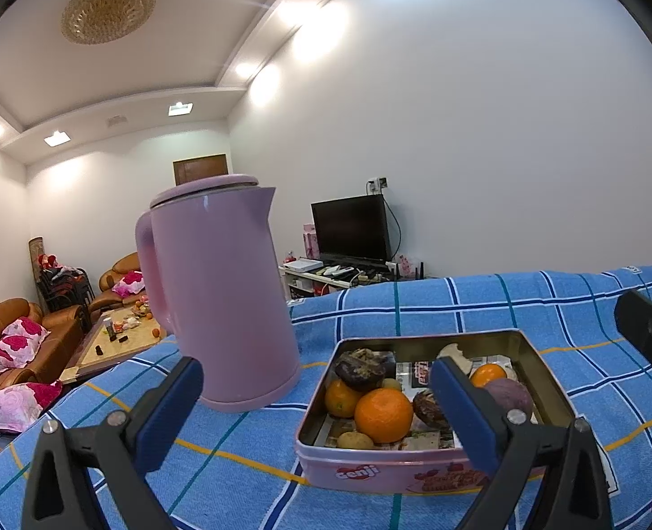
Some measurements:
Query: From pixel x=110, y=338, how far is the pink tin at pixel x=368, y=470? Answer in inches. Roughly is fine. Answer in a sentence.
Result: The pink tin at pixel x=368, y=470 lies at a distance from pixel x=110, y=338 of about 68 in.
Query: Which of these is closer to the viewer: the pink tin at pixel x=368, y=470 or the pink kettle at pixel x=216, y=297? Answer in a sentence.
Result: Out of the pink tin at pixel x=368, y=470 and the pink kettle at pixel x=216, y=297, closest to the camera is the pink tin.
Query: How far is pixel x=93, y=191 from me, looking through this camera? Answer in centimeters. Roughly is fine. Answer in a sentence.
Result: Along the camera's viewing axis, pixel x=93, y=191 is 286 cm out.
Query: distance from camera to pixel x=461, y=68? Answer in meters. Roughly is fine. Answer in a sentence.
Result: From the lens, pixel x=461, y=68 is about 1.08 m away.
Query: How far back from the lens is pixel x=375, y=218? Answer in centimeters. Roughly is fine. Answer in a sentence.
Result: The z-distance from the camera to pixel x=375, y=218 is 175 cm.
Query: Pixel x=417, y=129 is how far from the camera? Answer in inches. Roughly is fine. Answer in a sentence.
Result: Along the camera's viewing axis, pixel x=417, y=129 is 58 in out.
